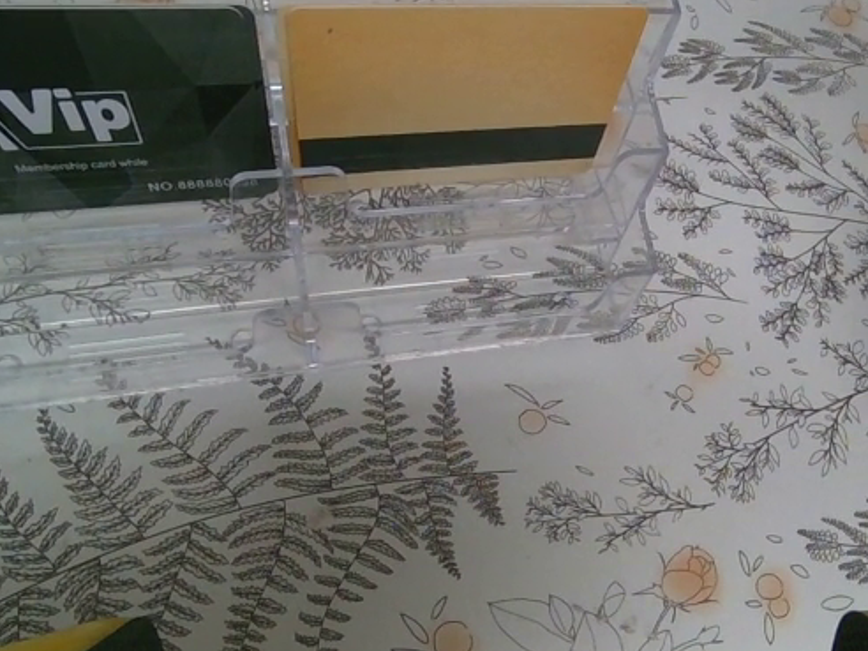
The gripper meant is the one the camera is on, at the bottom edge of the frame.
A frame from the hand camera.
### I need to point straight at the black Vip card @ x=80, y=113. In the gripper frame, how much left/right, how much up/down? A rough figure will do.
Move 9 centimetres to the left and 6 centimetres up.

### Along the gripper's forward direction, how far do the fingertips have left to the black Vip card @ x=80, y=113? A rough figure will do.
10 centimetres in the pointing direction.

